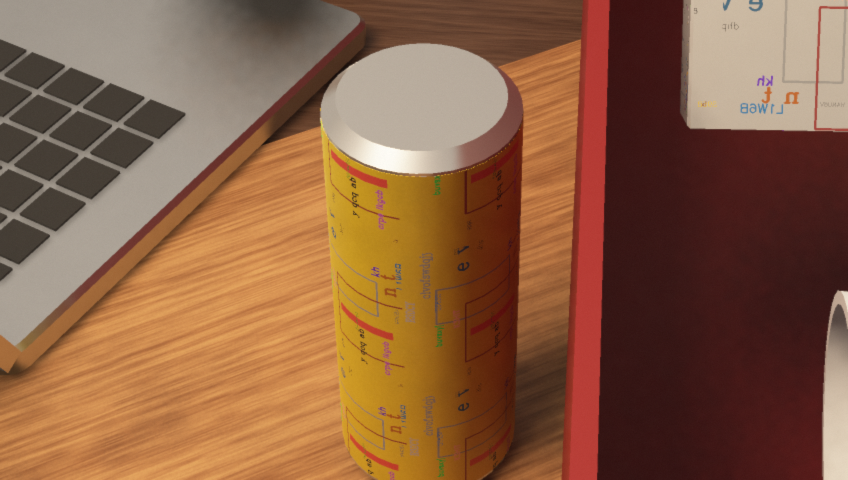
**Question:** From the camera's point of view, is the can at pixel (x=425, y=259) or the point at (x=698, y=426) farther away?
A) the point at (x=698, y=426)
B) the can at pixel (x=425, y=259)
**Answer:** A

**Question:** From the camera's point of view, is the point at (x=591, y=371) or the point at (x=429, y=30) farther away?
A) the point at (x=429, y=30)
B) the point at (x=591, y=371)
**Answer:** A

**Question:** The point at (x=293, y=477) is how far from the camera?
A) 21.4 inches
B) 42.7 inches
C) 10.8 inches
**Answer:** A

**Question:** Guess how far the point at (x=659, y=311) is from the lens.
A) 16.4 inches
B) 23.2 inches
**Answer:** B

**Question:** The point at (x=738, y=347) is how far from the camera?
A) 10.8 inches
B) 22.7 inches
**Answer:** B

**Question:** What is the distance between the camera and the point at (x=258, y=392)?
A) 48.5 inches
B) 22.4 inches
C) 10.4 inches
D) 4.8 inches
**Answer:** B

